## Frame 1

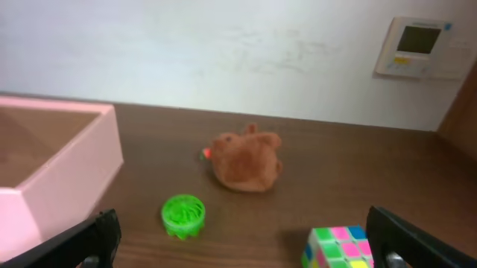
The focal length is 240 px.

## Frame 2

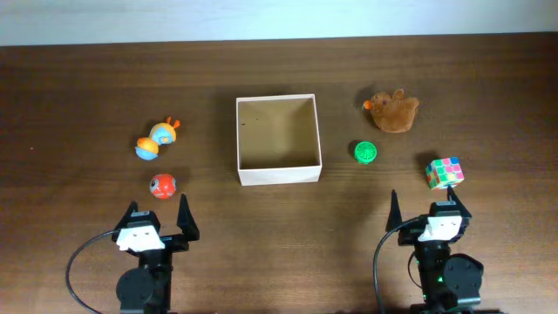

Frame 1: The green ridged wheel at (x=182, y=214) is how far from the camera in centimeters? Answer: 29.5 centimetres
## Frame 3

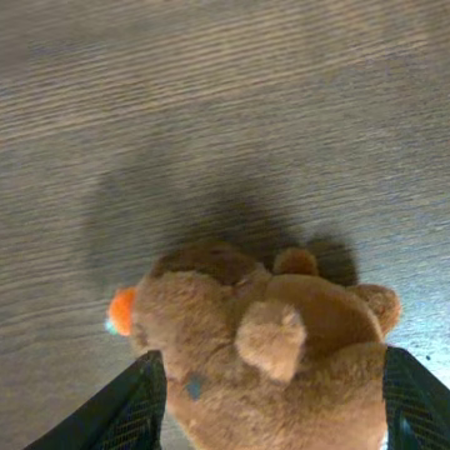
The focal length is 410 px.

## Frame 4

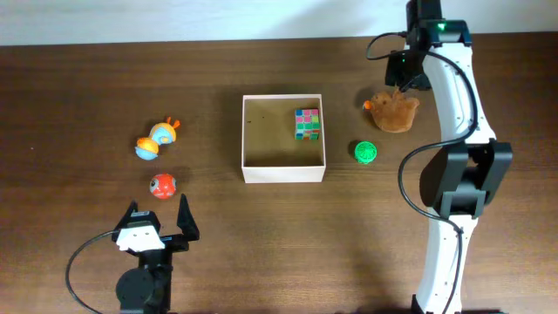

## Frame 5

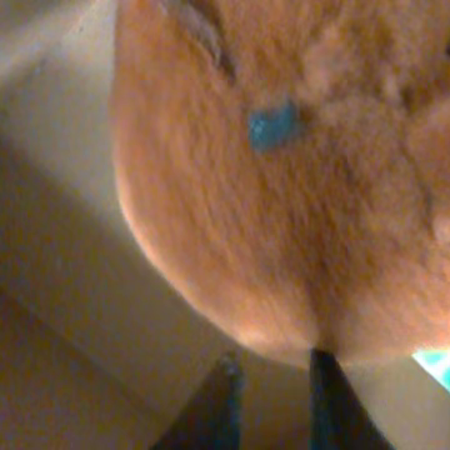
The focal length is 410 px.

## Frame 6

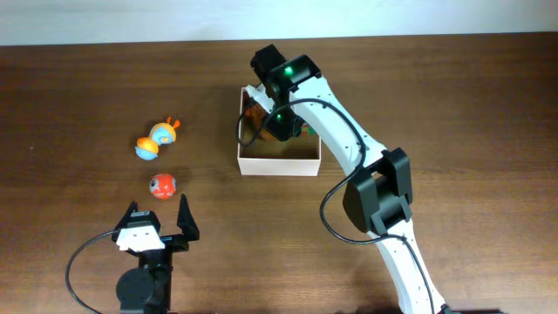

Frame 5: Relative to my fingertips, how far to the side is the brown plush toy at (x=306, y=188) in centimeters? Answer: right by 0.8 centimetres
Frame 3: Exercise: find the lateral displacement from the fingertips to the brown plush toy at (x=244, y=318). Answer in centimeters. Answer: left by 0.7 centimetres
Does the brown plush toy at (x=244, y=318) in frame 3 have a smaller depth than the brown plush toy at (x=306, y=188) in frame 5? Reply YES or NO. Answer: NO
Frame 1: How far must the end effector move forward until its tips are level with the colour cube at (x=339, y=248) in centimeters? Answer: 9.5 centimetres
